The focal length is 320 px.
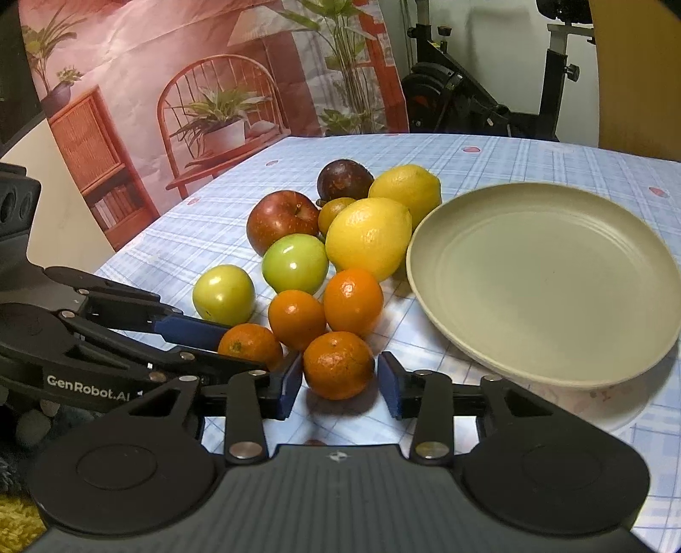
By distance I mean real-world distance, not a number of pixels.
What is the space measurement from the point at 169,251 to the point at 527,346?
413 mm

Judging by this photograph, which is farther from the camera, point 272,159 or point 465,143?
point 272,159

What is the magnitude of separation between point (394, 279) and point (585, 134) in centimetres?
124.4

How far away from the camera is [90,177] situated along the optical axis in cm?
75.2

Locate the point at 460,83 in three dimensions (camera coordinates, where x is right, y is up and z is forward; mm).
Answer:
(458, 743, 968)

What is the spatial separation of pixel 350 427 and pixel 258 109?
1055 mm

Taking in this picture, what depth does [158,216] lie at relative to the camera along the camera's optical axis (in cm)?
93.6

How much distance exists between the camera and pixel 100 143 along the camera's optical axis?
28.35 inches

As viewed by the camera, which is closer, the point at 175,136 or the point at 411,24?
the point at 175,136

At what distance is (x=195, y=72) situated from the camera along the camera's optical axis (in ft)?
2.52

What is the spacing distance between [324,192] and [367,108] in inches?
39.93

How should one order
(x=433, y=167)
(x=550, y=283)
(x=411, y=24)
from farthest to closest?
(x=411, y=24)
(x=433, y=167)
(x=550, y=283)

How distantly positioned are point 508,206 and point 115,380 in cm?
28.9

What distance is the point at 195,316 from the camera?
0.26m

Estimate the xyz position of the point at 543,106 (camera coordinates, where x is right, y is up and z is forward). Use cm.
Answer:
(64.4, 55.0, 73.8)

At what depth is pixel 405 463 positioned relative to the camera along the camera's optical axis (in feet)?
0.17

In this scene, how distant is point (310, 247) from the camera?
0.716ft

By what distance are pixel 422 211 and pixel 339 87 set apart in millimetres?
1021

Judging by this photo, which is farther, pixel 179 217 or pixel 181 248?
pixel 179 217

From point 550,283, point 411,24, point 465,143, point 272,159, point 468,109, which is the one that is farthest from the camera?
point 411,24

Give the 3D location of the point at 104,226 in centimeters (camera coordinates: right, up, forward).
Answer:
(-78.2, 18.2, 84.7)

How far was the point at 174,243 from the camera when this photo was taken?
0.40 m

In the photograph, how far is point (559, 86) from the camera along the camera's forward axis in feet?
2.10
